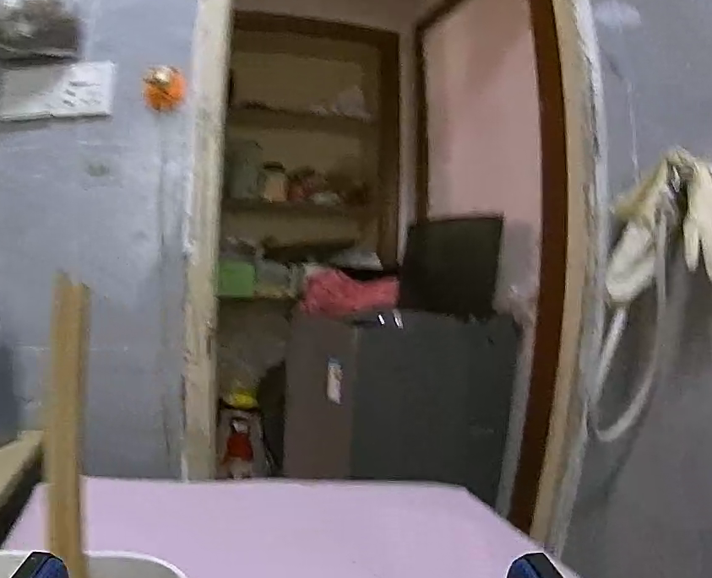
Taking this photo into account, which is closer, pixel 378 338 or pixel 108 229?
pixel 108 229

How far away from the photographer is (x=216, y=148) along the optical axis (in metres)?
0.734

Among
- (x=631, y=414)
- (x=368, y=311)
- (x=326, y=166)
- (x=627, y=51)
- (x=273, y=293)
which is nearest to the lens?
(x=631, y=414)

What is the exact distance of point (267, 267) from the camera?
198.8 cm

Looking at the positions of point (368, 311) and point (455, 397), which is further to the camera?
point (368, 311)

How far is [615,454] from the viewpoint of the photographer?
0.944m

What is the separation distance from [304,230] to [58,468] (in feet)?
6.481

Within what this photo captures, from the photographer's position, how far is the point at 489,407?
132.9 centimetres

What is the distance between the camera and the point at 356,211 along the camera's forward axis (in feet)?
7.090

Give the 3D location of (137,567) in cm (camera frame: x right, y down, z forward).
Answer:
(-7.5, 9.5, 14.9)

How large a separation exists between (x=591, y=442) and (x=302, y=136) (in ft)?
5.468

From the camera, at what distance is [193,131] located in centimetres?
70.9

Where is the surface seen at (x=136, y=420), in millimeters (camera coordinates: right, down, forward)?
(-317, 183, 684)

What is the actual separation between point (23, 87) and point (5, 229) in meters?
0.219

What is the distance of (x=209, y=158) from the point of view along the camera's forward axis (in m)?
0.723

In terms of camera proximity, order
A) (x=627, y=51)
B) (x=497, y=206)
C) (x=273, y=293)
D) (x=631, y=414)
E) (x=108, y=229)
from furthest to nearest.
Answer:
(x=273, y=293) → (x=497, y=206) → (x=627, y=51) → (x=631, y=414) → (x=108, y=229)

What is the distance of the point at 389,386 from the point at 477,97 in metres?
1.021

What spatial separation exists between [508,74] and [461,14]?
0.443 metres

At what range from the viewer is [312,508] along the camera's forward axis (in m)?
0.463

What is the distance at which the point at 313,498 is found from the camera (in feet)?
1.598

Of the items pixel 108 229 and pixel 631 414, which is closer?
pixel 108 229

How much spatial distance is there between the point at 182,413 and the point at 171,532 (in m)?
0.341

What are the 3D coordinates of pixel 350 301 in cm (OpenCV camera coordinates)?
(-2.1, 4.5, 184.2)
